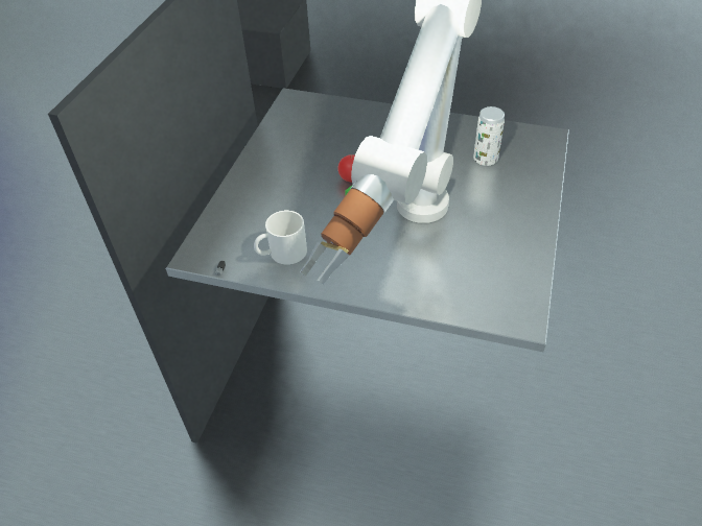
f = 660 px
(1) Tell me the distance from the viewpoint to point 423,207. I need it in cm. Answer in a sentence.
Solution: Point 423,207 sits 160 centimeters from the camera.
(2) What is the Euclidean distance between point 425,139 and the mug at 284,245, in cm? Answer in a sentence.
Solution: The straight-line distance between point 425,139 and the mug at 284,245 is 40 centimeters.
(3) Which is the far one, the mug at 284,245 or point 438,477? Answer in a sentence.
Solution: Checking the mug at 284,245 against point 438,477, the farther from the camera turns out to be point 438,477.
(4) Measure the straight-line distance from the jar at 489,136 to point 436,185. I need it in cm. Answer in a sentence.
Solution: In the real scene, the jar at 489,136 and point 436,185 are separated by 27 centimeters, point to point.
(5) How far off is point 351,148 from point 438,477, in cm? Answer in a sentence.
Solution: Point 438,477 and point 351,148 sit about 107 centimeters from each other.
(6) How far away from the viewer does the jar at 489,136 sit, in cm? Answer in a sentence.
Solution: The image puts the jar at 489,136 at a depth of 168 centimeters.
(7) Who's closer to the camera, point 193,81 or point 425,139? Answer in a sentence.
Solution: In the comparison between point 193,81 and point 425,139, the closer to the camera is point 425,139.
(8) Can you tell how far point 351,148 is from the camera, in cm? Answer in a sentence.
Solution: The estimated depth of point 351,148 from the camera is 183 centimeters.
